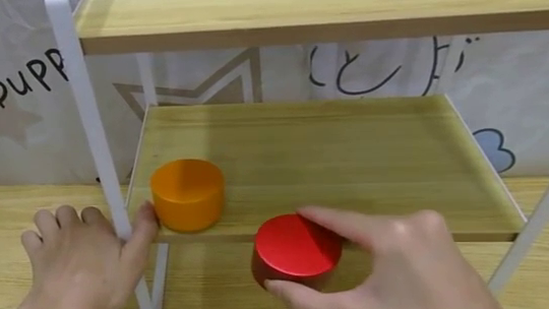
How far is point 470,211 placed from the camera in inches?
15.54

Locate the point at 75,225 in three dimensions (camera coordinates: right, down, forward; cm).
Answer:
(-15.1, 5.9, 36.0)

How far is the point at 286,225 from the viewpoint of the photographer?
0.333 m

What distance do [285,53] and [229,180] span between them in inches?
8.09

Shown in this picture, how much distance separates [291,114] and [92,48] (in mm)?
271

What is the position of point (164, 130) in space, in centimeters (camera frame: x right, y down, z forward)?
(-10.5, -2.6, 47.9)

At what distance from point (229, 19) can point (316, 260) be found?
0.163 m

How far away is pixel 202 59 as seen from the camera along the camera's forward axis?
0.547 m

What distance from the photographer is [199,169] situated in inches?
14.56

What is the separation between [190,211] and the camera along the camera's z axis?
1.173 ft

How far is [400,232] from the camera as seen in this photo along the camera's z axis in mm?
277

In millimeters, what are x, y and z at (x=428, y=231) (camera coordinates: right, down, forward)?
(78, 45, 281)

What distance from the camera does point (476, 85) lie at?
2.048 ft

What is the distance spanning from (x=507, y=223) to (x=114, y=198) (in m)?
0.277

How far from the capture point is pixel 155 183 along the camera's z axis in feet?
1.177

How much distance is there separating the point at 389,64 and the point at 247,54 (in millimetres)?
156

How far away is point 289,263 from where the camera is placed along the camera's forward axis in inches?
12.23
